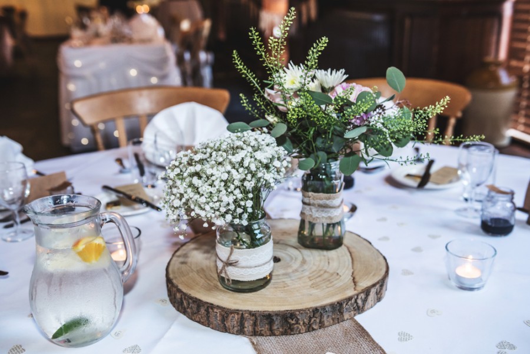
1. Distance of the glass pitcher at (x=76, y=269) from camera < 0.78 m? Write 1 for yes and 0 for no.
0
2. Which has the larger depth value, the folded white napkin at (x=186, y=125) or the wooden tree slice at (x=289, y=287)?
From the camera's viewpoint, the farther of the folded white napkin at (x=186, y=125) and the wooden tree slice at (x=289, y=287) is the folded white napkin.
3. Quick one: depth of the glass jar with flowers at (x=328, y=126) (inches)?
In camera coordinates, the glass jar with flowers at (x=328, y=126) has a depth of 51.8 in.
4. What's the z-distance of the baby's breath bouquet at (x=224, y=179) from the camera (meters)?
From where the picture was taken, the baby's breath bouquet at (x=224, y=179) is about 1.195 m away.
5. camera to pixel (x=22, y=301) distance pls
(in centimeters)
The z-distance from the camera to pixel (x=22, y=301) is 135.0 cm.
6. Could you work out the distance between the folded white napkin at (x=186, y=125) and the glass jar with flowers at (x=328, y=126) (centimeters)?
The folded white napkin at (x=186, y=125) and the glass jar with flowers at (x=328, y=126) sit about 68.6 cm from each other.
